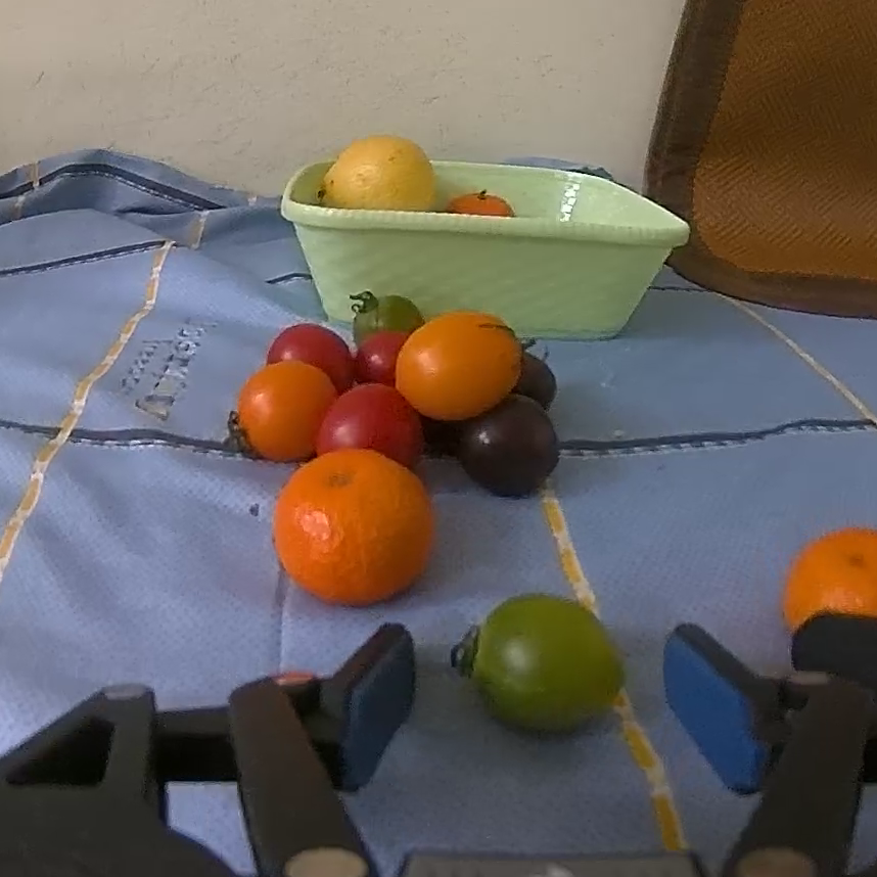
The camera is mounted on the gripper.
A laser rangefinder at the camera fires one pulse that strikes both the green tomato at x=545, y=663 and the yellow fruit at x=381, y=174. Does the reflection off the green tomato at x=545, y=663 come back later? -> no
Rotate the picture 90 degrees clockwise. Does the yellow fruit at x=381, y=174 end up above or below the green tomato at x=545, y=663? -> above
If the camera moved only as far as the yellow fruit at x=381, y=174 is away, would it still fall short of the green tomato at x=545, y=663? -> no
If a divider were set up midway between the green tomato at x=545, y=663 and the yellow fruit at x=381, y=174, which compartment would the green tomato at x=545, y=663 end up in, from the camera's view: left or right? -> right
